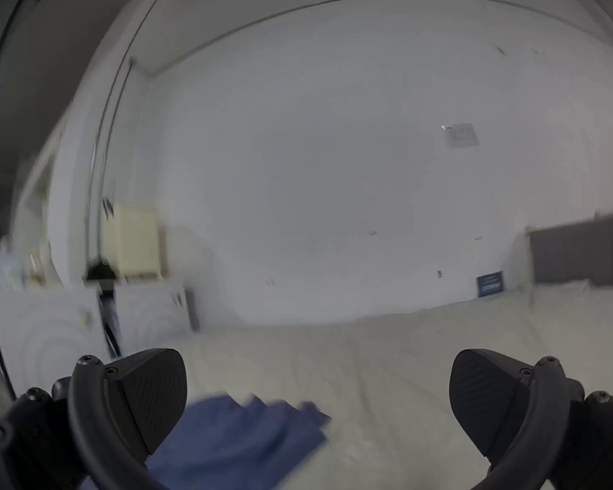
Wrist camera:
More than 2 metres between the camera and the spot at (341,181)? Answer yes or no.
No
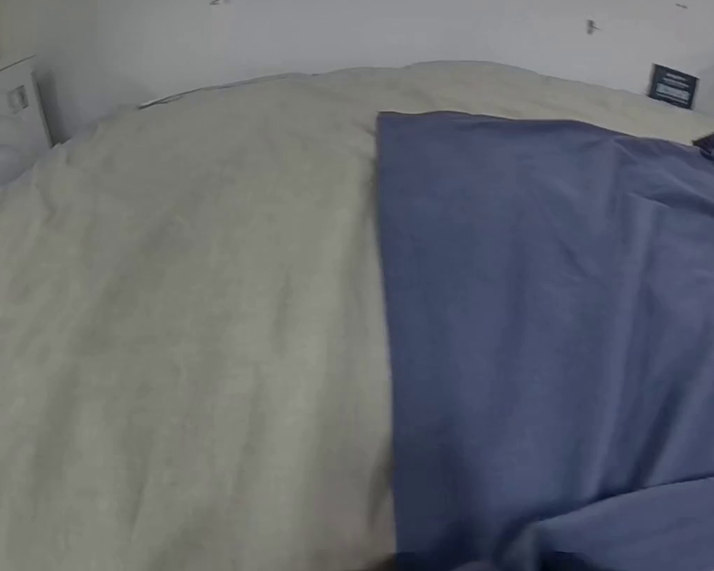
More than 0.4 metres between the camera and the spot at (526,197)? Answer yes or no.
No
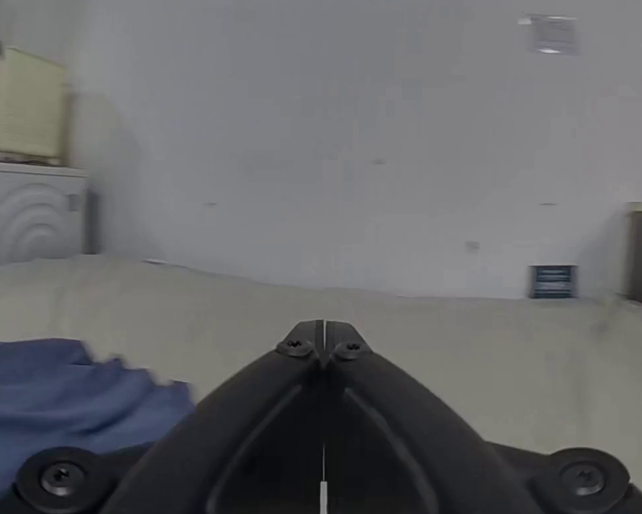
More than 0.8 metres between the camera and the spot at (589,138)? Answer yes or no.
Yes
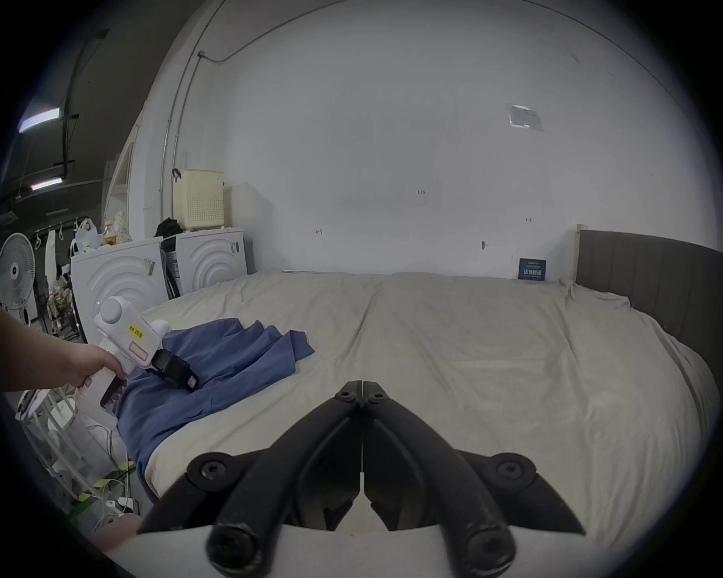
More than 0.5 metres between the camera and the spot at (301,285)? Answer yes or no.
Yes
